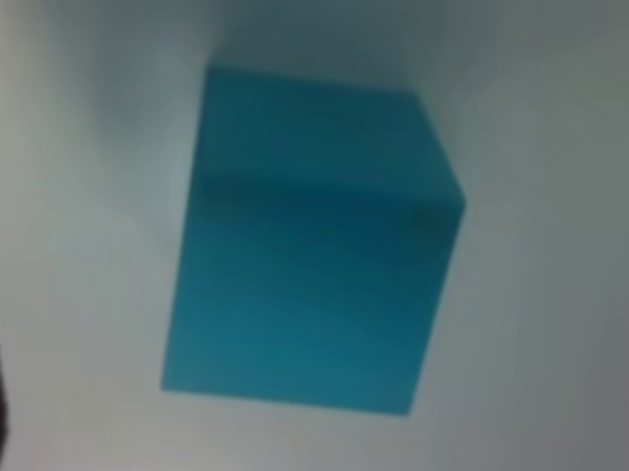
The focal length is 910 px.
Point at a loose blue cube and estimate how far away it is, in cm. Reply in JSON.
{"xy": [312, 239], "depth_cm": 13.0}
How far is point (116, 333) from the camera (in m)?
0.184
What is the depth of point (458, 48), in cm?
16.8
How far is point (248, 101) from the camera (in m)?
0.155
